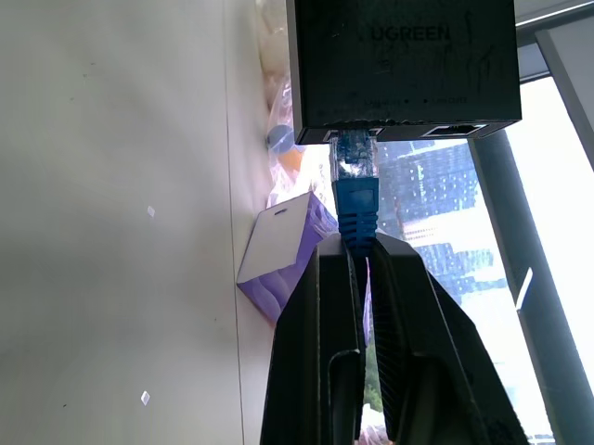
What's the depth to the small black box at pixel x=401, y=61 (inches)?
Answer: around 3.3 in
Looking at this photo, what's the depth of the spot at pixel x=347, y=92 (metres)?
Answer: around 0.083 m
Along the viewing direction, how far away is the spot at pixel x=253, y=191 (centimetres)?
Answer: around 38.0 cm
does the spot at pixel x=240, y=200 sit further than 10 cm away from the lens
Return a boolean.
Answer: true
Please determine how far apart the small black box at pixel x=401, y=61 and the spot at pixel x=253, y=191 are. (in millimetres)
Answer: around 304 mm
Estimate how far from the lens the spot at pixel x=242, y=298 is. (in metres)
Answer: around 0.302 m
